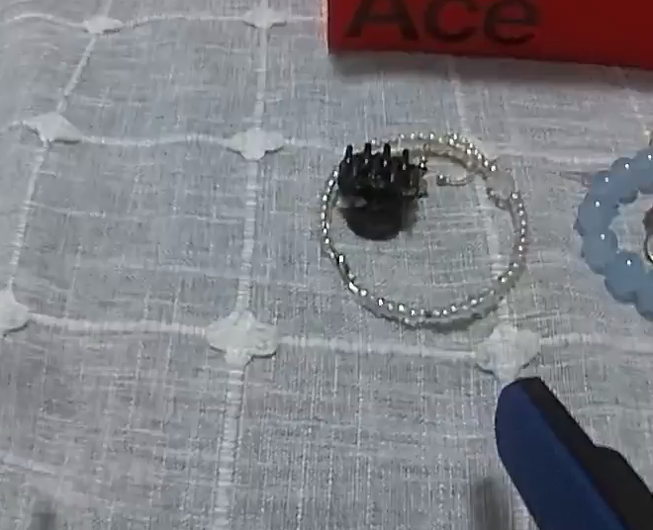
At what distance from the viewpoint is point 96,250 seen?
17.0 centimetres

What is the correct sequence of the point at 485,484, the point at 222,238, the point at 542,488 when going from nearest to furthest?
the point at 542,488
the point at 485,484
the point at 222,238

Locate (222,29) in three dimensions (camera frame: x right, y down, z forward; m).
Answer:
(-0.038, -0.090, 0.217)

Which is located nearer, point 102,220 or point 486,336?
point 486,336

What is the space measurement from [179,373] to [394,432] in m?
0.055

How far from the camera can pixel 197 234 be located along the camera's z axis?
170mm

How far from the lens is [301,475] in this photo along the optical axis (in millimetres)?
133

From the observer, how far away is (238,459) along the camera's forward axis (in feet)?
0.447

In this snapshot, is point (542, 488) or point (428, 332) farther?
point (428, 332)

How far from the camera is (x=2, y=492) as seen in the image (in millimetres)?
135

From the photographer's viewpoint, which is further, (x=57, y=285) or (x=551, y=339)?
(x=57, y=285)

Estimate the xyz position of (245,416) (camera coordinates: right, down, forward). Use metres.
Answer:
(-0.018, 0.036, 0.142)

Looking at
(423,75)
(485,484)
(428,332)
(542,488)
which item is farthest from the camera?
(423,75)

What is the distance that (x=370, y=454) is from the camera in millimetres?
135

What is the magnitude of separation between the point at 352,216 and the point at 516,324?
2.14 inches

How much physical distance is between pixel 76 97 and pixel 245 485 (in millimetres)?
154

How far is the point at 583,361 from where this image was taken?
0.139m

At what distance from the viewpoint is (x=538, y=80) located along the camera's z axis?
186 millimetres

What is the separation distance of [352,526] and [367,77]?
0.453 feet

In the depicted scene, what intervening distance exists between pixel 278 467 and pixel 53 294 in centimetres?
8.3

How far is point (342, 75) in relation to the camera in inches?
7.75

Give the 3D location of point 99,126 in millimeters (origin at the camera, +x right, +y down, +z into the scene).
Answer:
(-78, -48, 197)
